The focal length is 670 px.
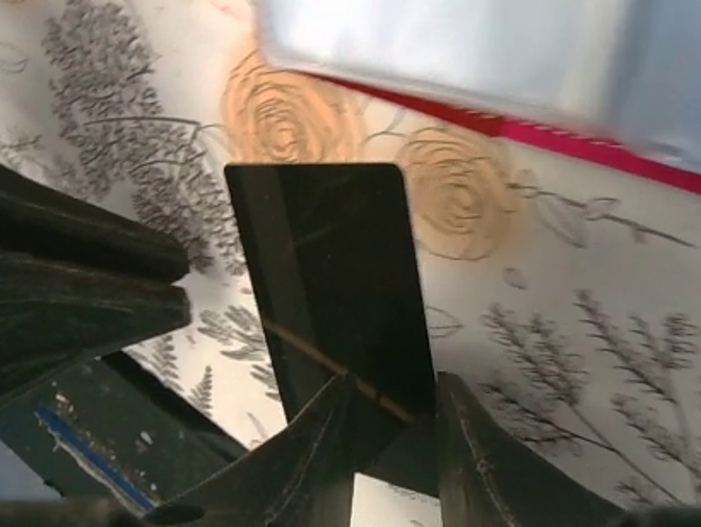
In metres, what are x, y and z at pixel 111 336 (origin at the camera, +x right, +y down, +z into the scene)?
(-0.057, 0.018, 0.165)

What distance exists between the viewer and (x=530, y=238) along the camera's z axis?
12.2cm

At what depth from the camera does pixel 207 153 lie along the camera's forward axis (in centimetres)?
17.0

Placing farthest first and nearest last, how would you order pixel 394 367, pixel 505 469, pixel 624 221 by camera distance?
1. pixel 394 367
2. pixel 624 221
3. pixel 505 469

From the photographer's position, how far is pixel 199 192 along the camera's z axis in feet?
0.583

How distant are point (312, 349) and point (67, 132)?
0.330 ft

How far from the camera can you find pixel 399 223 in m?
0.140

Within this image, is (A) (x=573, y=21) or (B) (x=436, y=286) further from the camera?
(B) (x=436, y=286)

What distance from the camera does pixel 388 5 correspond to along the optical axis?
0.106 meters

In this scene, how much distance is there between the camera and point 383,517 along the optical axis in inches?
7.21

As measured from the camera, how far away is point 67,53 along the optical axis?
190 mm

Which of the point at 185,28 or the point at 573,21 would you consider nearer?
the point at 573,21

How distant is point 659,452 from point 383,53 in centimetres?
8.8

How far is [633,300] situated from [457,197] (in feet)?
0.124

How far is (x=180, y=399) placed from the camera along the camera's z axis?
0.237 meters

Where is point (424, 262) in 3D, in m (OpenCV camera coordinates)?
(0.016, 0.000, 0.140)

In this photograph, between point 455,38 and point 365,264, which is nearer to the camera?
point 455,38

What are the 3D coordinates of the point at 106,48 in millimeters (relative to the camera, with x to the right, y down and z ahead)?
(-62, -54, 179)

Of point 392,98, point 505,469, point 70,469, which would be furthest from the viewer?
point 70,469

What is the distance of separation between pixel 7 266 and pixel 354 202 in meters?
0.071

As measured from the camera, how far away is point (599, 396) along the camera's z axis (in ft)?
0.411

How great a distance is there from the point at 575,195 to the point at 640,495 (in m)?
0.063

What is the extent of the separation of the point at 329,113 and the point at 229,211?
0.146ft
